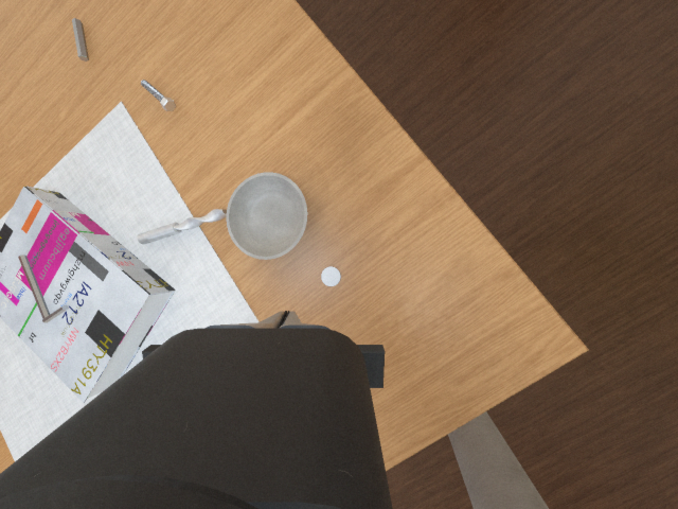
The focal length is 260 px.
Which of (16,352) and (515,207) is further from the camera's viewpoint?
(515,207)

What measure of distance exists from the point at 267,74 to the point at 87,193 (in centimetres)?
26.1

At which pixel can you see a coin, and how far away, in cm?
[331, 276], 25.5 cm

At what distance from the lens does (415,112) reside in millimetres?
1118

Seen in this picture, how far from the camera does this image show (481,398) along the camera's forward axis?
22.9 centimetres

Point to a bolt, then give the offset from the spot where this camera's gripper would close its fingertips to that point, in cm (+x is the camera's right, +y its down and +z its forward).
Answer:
[158,95], offset (-17.1, -21.3, 13.6)

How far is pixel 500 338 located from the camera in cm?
22.7

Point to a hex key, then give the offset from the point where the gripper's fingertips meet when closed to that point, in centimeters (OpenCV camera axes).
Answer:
[38,292], offset (-29.5, 0.4, 12.8)

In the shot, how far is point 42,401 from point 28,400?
2.4cm

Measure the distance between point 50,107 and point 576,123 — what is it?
1492mm

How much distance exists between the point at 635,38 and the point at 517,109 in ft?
1.508

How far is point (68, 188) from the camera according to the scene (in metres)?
0.319

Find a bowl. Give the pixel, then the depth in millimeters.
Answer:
(266,215), 267 millimeters

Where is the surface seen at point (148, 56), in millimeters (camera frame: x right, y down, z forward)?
(-223, -231, 302)

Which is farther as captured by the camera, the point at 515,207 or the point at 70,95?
the point at 515,207

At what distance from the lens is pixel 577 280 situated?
39.13 inches

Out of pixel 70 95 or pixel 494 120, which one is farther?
pixel 494 120

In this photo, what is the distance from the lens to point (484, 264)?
23.1 centimetres

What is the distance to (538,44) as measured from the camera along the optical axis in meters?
1.033

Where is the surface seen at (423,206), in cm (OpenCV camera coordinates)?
(7.9, -4.5, 24.2)

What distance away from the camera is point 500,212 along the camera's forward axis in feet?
3.441

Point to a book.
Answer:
(81,282)
